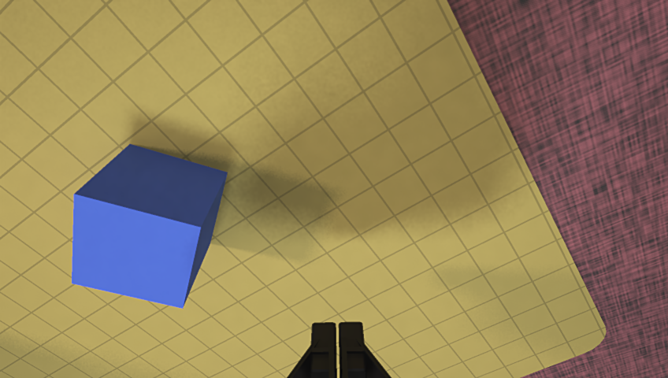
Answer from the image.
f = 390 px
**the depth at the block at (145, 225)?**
approx. 12.1 centimetres

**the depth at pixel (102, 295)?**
approx. 18.7 centimetres

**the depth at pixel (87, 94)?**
approx. 13.8 centimetres

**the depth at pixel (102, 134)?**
approx. 14.6 centimetres

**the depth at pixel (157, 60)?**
approx. 13.3 centimetres

